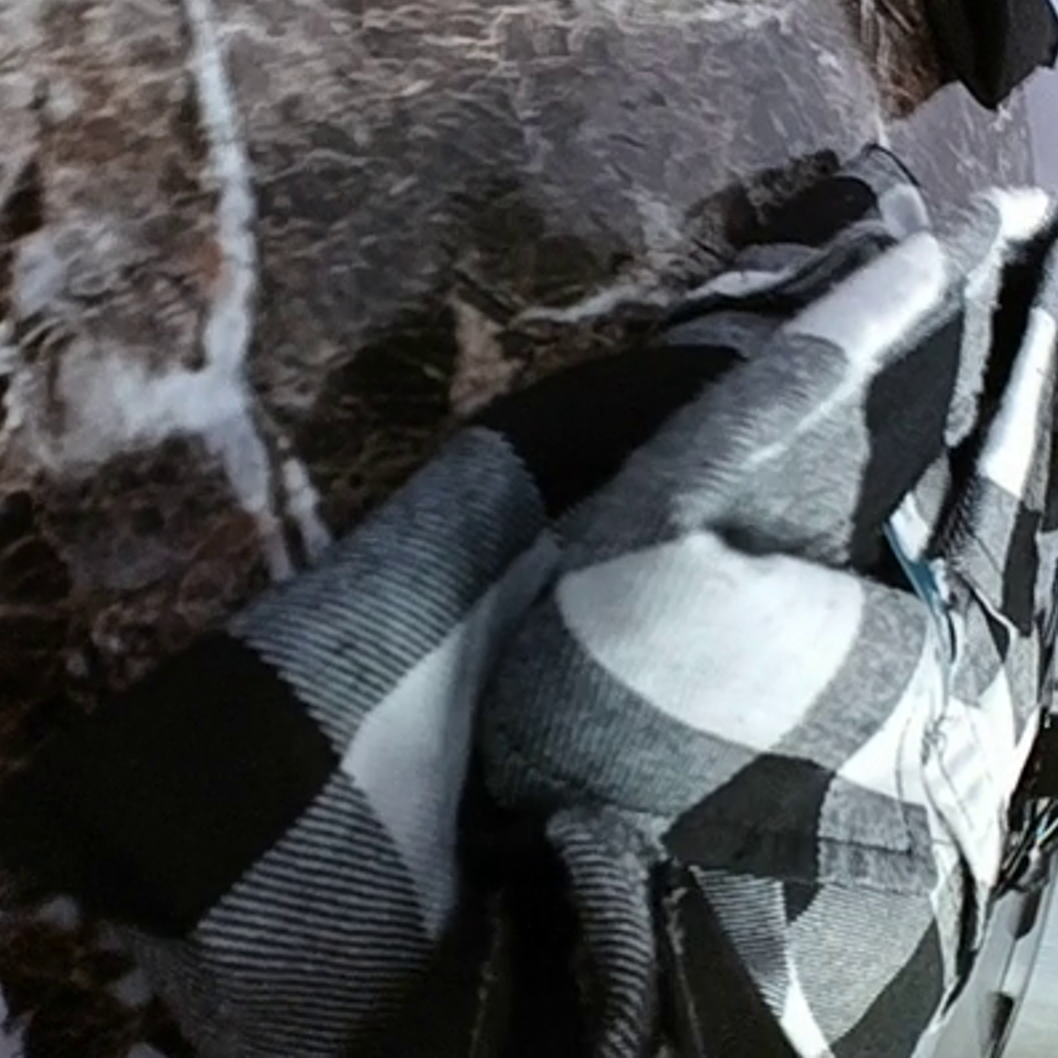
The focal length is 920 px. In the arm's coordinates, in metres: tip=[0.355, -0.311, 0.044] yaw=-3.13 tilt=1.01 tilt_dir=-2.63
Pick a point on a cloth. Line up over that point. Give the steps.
Cloth: pixel (624, 750)
Going straight down, the gripper lands at: (408, 842)
Offset right in the image ≈ -0.005 m, after correcting for the viewing angle (in raw pixels, the point is right of the landing spot)
Offset up in the image ≈ 0.022 m
Image right, in the arm's axes = (cos(yaw), sin(yaw)) = (cos(-3.13), sin(-3.13)) = (-1.000, -0.012)
Image up, in the arm's axes = (-sin(yaw), cos(yaw)) = (0.012, -1.000)
Move = offset right * image right + offset up * image up = -0.005 * (-1.000, -0.012) + 0.022 * (0.012, -1.000) = (0.005, -0.022) m
Goal = tip + move = (0.355, -0.311) + (0.005, -0.022) = (0.360, -0.333) m
Distance to move = sqrt(0.005^2 + (-0.022)^2) = 0.023 m
Already lined up (within 0.02 m)? 0.023 >= 0.02, so no
